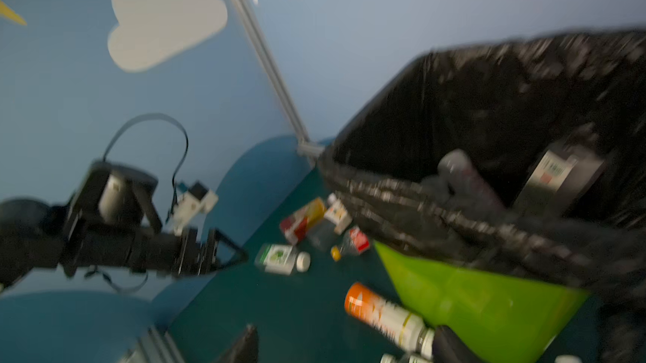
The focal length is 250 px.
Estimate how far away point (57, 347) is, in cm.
60.7
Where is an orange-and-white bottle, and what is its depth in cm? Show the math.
Pixel: (400, 323)
Edge pixels: (384, 334), (399, 307)
Size in pixels = √((399 − 384)² + (334 − 307)²) = 31 px
Physical size ≈ 5.6 cm
Depth = focal length × physical size ÷ size in pixels = 250 × 5.6 ÷ 31 = 45.2 cm
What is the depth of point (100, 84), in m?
0.562
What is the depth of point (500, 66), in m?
0.355
